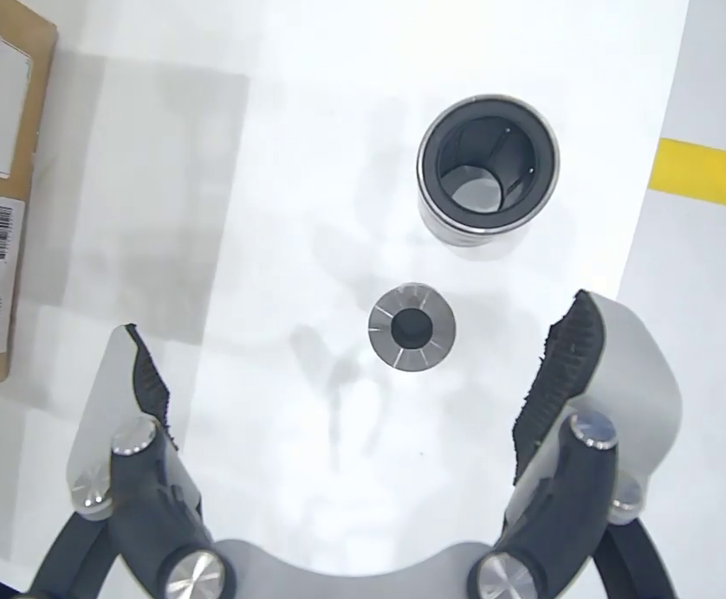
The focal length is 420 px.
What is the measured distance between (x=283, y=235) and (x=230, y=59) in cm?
10.6

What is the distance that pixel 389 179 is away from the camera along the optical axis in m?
0.220

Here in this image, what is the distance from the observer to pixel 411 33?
0.213 m

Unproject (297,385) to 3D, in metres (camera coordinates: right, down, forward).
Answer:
(-0.040, 0.050, 0.238)

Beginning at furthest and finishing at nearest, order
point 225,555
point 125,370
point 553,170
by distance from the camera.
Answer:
point 553,170
point 125,370
point 225,555

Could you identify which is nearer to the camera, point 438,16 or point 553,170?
point 553,170

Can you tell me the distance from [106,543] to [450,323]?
134 mm

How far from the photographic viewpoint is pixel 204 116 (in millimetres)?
237

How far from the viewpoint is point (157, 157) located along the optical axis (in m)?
0.244

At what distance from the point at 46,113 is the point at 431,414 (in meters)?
0.303

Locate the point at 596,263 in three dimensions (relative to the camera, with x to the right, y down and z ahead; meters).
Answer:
(0.117, -0.018, 0.203)

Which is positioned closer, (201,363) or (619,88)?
(619,88)

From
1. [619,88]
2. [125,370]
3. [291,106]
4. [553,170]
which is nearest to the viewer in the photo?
[125,370]

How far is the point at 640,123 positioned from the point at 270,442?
263mm

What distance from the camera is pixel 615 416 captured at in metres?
0.081

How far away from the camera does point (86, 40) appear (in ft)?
0.811

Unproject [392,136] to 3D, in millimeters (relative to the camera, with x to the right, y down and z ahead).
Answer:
(14, -87, 218)

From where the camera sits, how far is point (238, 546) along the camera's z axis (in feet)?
0.211

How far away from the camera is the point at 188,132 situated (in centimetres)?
23.9

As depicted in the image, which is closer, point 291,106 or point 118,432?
point 118,432

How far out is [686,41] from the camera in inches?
28.08

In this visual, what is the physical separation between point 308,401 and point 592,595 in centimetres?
90.3
